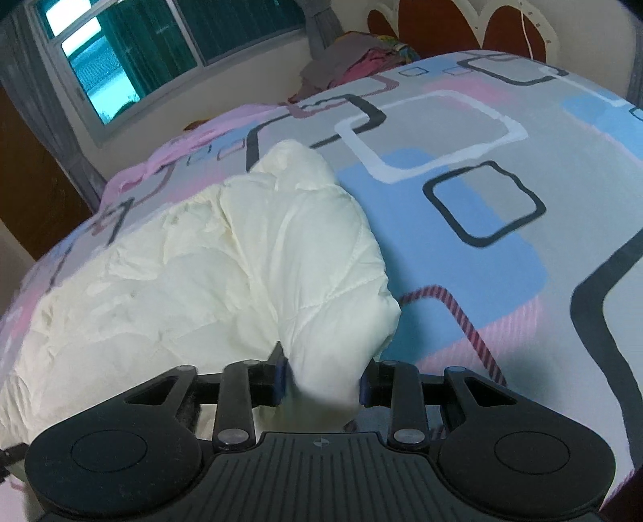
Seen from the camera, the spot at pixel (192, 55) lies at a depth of 137.4cm.
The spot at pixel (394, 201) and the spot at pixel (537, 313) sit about 17.9cm from each other.
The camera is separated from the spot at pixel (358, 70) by 116.1cm.
